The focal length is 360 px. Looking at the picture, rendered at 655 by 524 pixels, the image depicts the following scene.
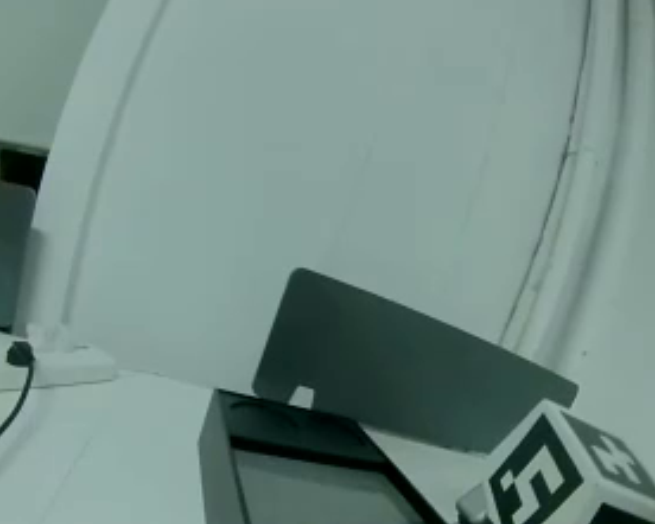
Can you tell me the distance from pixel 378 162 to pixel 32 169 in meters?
0.787

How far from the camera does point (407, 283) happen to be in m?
0.791

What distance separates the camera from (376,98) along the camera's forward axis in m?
0.764

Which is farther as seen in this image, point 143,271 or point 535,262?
point 535,262

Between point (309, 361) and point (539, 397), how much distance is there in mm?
576

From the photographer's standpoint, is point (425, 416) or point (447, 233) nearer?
point (425, 416)

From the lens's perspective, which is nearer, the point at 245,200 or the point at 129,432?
the point at 129,432

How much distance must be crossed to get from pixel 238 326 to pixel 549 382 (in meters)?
0.722

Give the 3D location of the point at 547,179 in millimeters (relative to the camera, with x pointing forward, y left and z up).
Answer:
(921, -569, 238)

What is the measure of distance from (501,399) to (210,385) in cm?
63.5

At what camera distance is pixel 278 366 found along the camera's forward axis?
23.36 inches

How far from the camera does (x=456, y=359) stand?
0.685m

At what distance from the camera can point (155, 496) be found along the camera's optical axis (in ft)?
0.851

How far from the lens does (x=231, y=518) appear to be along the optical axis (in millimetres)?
199

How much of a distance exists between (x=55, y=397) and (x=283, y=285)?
0.451 m

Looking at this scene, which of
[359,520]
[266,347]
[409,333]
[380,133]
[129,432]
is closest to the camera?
[359,520]

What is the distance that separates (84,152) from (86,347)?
34.8cm

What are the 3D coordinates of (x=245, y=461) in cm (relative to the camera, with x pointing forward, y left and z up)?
(28.4, 7.2, -17.9)

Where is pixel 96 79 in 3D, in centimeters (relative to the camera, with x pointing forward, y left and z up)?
(56.9, 39.2, 35.6)

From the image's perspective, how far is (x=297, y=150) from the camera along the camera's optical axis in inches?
28.02

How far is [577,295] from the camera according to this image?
36.78 inches

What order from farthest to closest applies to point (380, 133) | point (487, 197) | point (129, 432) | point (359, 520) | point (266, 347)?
point (487, 197)
point (380, 133)
point (266, 347)
point (129, 432)
point (359, 520)

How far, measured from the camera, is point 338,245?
73.9 centimetres
